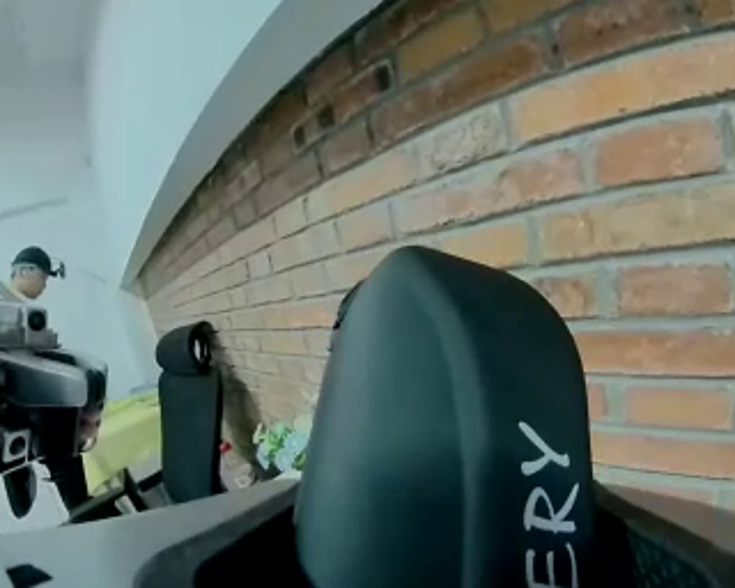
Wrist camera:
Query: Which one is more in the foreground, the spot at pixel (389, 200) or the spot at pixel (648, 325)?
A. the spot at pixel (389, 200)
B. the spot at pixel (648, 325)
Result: B.
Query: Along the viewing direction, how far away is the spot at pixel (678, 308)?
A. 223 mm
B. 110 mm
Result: A.
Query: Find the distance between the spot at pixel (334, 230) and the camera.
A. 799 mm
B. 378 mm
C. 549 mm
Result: C.
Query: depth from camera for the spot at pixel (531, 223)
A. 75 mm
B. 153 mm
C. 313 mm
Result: C.
